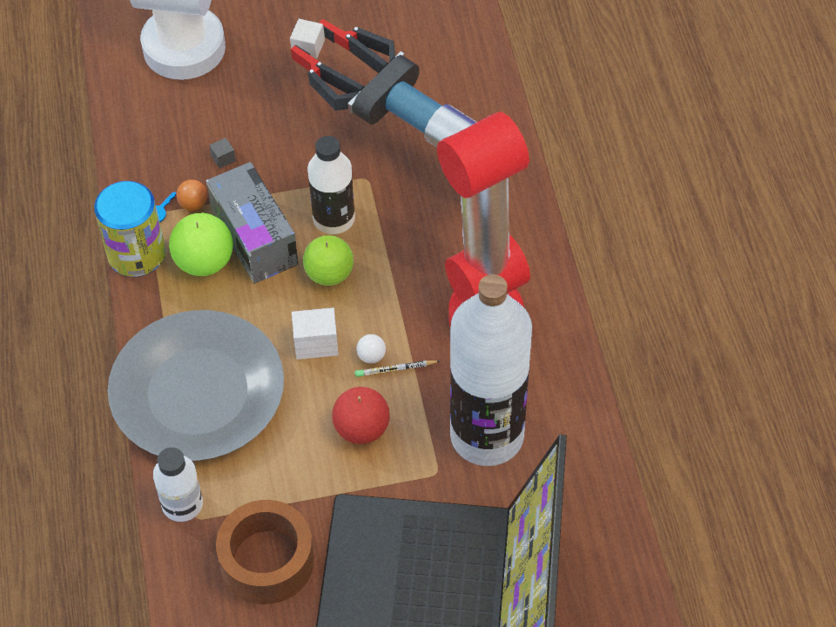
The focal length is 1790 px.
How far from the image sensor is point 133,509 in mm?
3096

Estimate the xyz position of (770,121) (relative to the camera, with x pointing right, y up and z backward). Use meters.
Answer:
(0.701, 0.382, -3.555)

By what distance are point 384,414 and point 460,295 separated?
0.172m

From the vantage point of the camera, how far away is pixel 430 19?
2.496m

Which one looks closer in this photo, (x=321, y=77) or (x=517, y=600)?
(x=517, y=600)

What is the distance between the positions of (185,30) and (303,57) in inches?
8.05

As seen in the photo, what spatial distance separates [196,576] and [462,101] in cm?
76.6

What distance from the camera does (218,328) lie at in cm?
219.8

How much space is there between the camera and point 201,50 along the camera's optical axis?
2.423 m

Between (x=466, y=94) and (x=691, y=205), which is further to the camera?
(x=691, y=205)

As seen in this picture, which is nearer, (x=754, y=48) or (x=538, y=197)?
(x=538, y=197)

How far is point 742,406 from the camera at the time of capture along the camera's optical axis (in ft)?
10.480

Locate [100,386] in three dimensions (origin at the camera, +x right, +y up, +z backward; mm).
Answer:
(-575, -132, -3235)

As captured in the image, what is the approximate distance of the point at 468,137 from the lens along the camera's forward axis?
6.347ft

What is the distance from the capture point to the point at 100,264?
11.102 ft

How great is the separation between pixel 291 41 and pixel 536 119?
1330 mm

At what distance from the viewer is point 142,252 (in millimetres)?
2217
